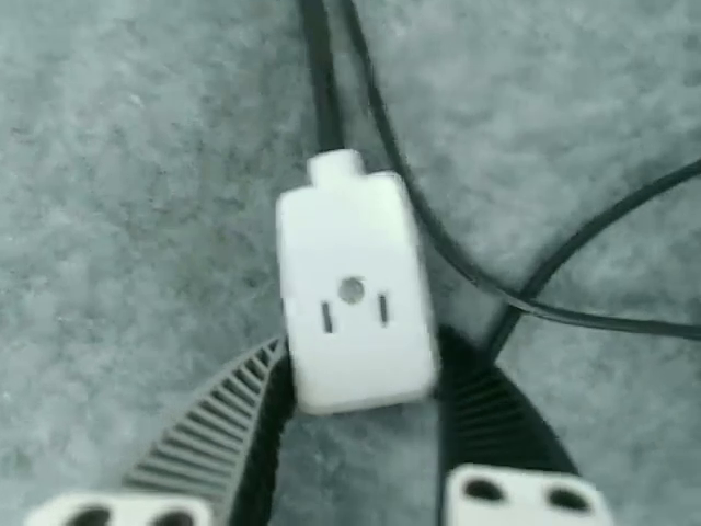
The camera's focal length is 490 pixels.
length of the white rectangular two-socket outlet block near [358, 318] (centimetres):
5
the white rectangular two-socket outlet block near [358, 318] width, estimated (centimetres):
3
